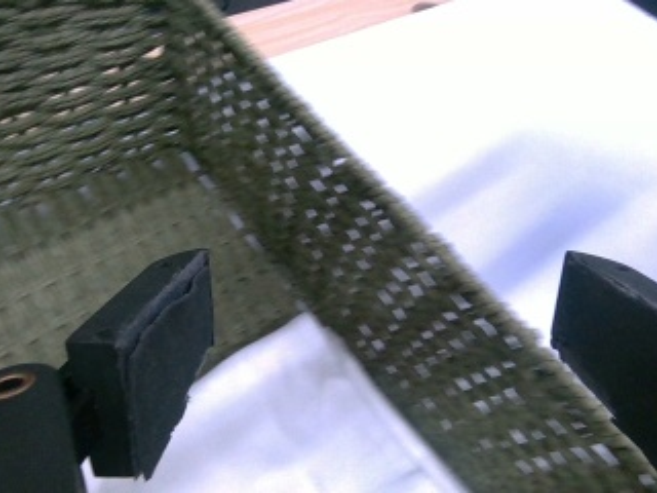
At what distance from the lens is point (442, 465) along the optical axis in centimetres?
21.7

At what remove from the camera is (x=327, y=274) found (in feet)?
0.721

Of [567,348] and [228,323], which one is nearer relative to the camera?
[567,348]

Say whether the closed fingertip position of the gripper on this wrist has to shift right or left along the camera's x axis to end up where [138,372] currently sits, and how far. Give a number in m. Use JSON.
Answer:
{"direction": "left", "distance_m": 0.043}

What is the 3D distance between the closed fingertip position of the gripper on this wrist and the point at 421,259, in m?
0.046

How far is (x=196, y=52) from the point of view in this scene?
0.222 m

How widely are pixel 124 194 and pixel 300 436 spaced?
17.7 cm

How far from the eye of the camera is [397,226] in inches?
6.18

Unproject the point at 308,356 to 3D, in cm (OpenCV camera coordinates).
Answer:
(-1.0, 5.9, 24.1)

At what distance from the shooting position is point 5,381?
0.064 m

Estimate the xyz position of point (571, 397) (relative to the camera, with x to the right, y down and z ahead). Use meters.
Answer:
(0.067, 0.042, 0.120)

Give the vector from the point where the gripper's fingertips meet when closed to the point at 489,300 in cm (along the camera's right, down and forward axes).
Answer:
(3.7, 1.0, 2.5)

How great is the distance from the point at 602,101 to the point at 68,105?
44.9cm

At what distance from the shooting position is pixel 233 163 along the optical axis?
0.249 m

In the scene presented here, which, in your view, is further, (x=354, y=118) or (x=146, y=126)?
(x=354, y=118)

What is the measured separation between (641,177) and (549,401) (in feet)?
1.066

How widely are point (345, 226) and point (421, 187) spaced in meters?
0.157

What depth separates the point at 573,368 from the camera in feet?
0.289

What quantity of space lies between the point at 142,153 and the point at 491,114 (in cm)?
28.6

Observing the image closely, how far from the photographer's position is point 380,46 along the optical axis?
41.7 centimetres

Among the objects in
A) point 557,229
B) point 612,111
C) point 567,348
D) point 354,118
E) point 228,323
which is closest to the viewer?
point 567,348

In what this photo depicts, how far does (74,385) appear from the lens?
2.61 inches

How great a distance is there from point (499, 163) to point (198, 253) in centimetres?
31.5

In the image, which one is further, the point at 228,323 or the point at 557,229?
the point at 557,229

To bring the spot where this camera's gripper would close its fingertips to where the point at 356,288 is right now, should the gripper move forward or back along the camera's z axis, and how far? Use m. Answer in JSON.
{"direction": "forward", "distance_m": 0.089}

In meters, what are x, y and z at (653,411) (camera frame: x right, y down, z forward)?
(0.053, 0.027, 0.070)

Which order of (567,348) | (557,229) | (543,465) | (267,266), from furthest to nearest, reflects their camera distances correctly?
(557,229), (267,266), (543,465), (567,348)
